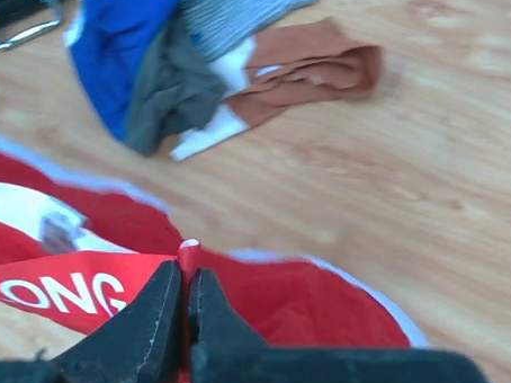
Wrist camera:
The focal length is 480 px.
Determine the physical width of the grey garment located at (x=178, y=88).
85 mm
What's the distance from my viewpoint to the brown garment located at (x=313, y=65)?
457 mm
